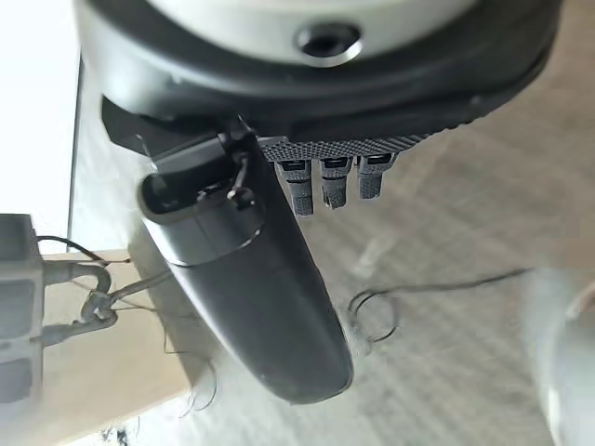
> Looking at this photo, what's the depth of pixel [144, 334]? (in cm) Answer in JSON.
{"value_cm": 142.8}
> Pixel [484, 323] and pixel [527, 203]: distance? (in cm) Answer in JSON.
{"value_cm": 23.3}
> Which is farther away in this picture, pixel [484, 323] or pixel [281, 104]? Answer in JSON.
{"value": "pixel [484, 323]"}
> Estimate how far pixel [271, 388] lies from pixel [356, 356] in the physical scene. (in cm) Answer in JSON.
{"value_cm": 72.9}
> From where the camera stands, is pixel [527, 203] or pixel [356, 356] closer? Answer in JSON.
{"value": "pixel [527, 203]"}
